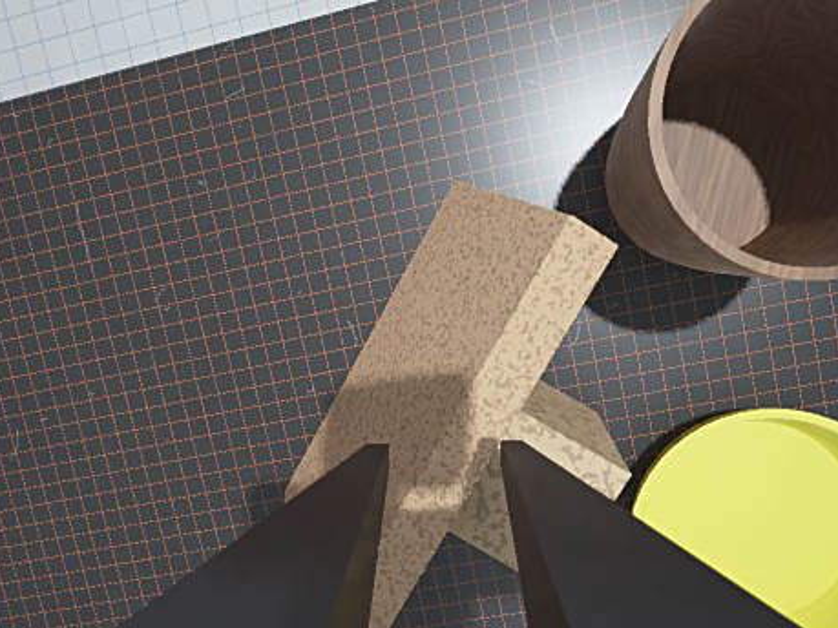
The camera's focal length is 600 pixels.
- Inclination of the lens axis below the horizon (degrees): 80°
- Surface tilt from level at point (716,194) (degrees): 0°
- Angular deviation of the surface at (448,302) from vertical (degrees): 26°
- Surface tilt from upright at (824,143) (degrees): 4°
